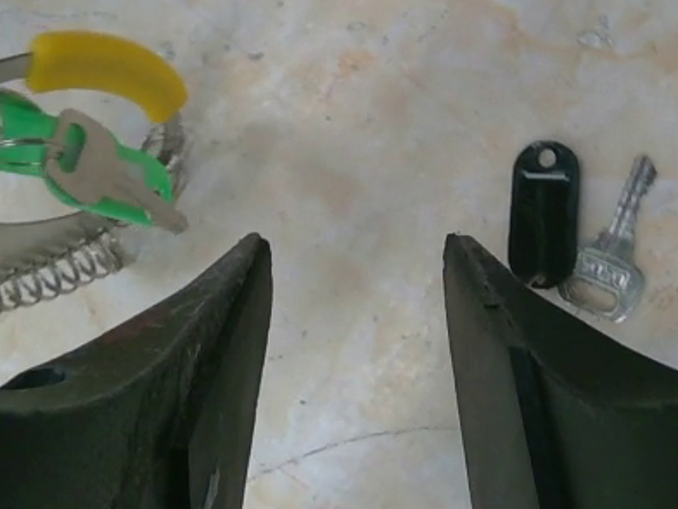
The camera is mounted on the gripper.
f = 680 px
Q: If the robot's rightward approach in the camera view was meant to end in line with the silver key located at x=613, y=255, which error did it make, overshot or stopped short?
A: Stopped short.
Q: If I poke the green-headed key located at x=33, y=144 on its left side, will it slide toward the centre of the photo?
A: Yes.
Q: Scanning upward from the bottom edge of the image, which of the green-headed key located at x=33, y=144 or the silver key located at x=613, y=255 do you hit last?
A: The green-headed key.
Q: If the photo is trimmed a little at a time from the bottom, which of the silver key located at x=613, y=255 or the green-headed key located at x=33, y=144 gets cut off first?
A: The silver key.
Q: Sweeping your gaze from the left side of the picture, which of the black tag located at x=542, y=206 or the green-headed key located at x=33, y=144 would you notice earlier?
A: The green-headed key.
